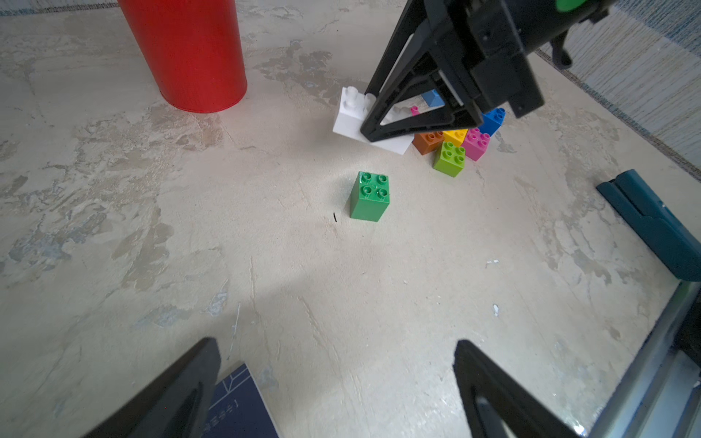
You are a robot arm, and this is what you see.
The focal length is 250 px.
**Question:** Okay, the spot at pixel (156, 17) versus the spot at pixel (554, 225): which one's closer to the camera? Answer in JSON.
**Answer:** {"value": "spot at pixel (156, 17)"}

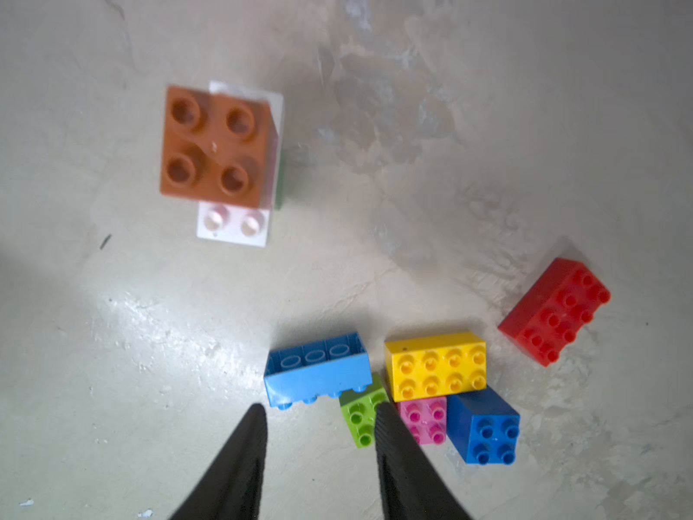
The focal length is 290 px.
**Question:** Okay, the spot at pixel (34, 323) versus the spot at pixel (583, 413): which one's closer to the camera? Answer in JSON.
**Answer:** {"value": "spot at pixel (34, 323)"}

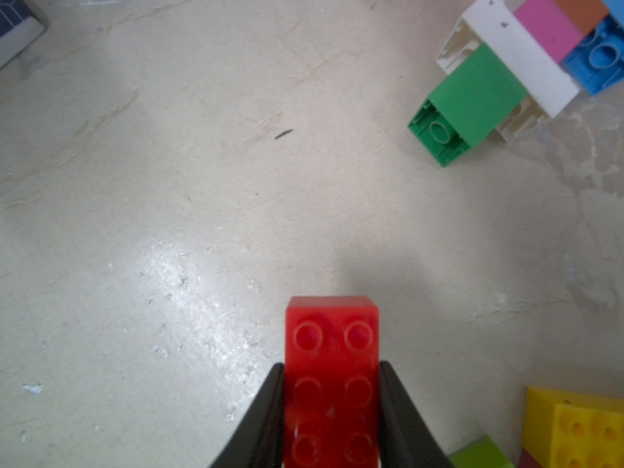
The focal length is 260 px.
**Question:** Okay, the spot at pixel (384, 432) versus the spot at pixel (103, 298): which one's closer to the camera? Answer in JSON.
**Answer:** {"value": "spot at pixel (384, 432)"}

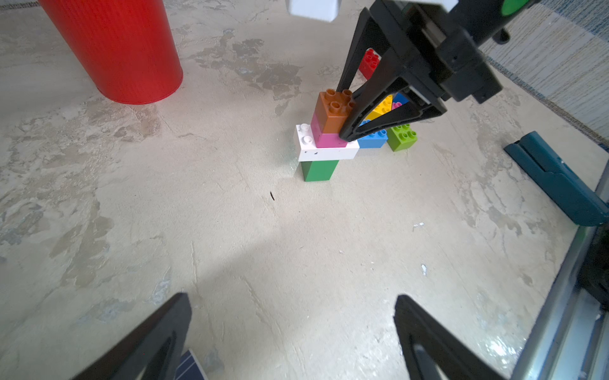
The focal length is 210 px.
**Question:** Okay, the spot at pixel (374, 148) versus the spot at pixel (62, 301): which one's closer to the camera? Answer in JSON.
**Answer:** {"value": "spot at pixel (62, 301)"}

